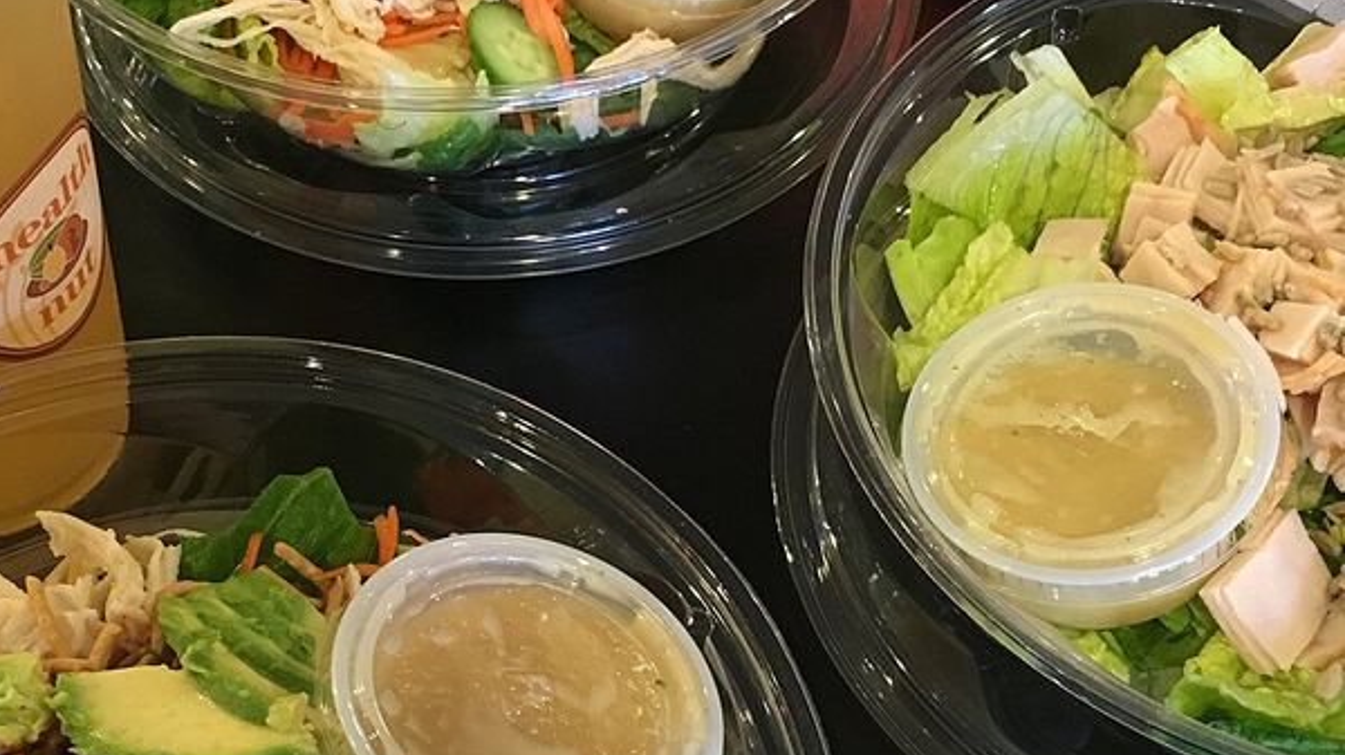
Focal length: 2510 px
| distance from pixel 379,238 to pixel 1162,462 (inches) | 8 |
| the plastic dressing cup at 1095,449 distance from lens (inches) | 21 |
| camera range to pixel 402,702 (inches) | 18 |
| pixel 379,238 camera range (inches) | 23 |
